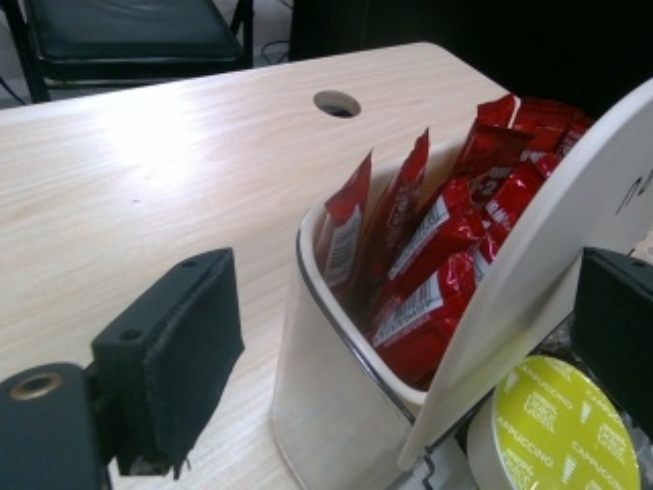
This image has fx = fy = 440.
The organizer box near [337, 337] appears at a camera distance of five inches.
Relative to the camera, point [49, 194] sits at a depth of twelve inches.
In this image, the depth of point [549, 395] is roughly five inches.
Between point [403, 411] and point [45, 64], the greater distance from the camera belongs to point [45, 64].
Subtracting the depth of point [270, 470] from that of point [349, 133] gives eight inches.
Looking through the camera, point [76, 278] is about ten inches away.
